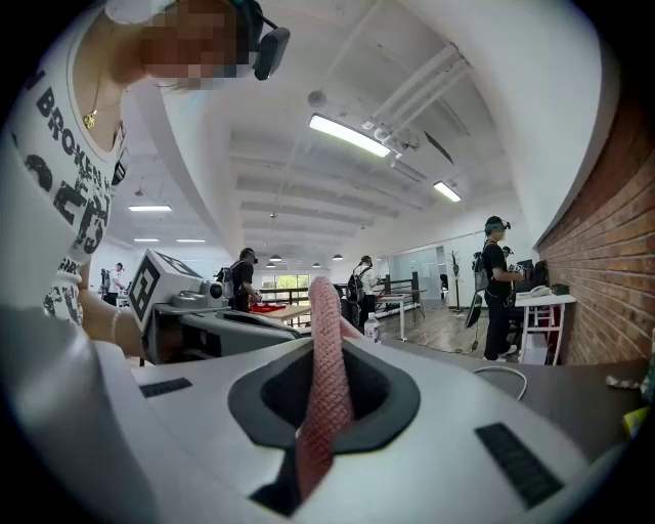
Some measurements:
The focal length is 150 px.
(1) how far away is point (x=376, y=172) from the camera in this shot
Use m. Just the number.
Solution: 3.18
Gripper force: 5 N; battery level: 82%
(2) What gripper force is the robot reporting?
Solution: The gripper force is reported as 5 N.
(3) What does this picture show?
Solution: It shows a close-up of a pale device with a pink textured strip at its center, with people working at tables in a big white room behind it.
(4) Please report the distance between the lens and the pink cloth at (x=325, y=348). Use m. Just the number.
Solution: 0.08
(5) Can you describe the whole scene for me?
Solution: A wide fisheye view shows a pink textured strip of material rising through a dark opening in a pale gripper-like device. Behind it is a bright white room where several people in dark clothes and headgear stand at tables, with a brick wall on the right. Someone in a white top with black lettering leans in at the upper left, their face blurred out.
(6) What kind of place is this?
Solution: A large, bright indoor workspace
